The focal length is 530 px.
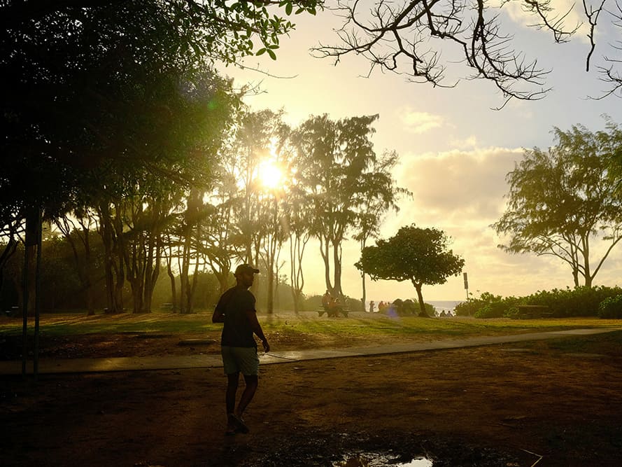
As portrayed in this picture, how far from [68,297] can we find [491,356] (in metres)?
37.1

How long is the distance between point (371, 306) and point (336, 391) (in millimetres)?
43550

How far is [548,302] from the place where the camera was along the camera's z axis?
33817mm

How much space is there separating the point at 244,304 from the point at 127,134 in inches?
232

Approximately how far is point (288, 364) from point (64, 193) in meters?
7.08

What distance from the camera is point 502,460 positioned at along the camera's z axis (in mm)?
4632

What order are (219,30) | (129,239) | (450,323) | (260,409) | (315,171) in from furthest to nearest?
(315,171) > (129,239) > (450,323) > (219,30) > (260,409)

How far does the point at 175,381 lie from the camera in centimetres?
887

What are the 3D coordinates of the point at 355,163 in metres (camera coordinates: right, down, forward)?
(3.61, -5.63, 42.47)

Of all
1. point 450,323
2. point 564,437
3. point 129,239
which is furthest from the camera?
point 129,239

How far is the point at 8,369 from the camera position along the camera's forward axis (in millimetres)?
9587

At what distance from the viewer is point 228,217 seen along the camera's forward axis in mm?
38562

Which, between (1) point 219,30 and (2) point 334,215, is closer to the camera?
(1) point 219,30

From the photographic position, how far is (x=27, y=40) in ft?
30.6

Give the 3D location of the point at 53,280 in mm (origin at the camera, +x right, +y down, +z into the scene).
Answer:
(-18912, 3445, 39004)

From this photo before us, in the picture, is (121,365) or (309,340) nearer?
(121,365)

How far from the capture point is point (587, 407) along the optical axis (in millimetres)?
6707

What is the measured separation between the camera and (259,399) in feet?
24.9

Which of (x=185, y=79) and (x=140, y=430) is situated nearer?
(x=140, y=430)

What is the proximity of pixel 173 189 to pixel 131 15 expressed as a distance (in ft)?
14.6

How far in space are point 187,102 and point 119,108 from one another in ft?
9.40

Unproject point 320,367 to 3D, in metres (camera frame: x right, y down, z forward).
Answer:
(0.18, 2.69, 10.59)

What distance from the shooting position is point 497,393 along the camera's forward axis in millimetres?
7766
